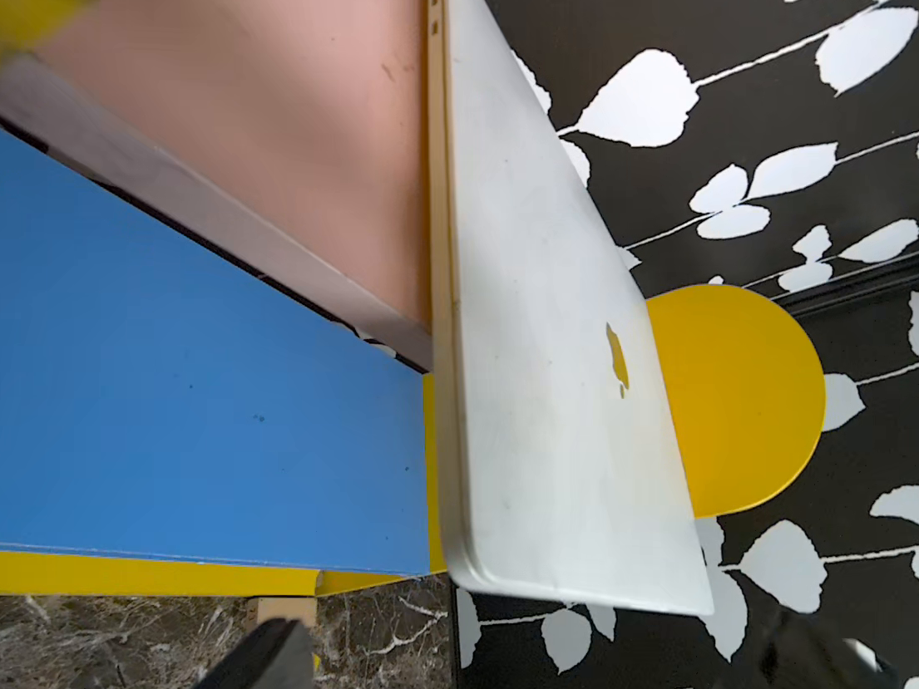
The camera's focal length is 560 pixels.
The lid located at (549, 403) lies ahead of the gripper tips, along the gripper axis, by 8 centimeters.
